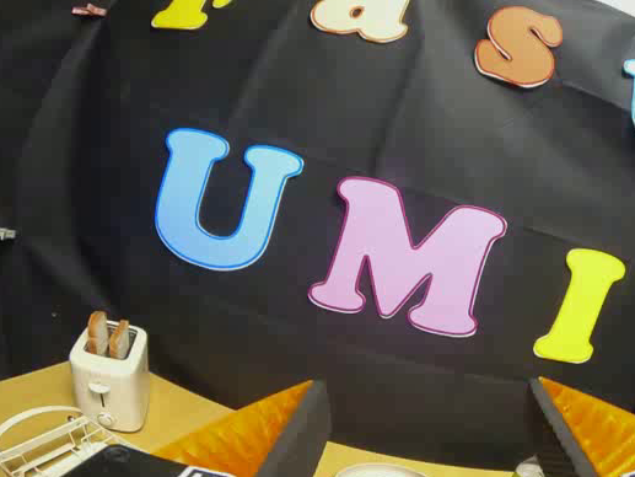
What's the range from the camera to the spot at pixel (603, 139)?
Around 70.5 cm
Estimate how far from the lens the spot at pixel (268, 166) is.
Around 83.8 cm
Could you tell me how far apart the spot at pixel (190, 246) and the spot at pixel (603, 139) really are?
Around 96.7 cm
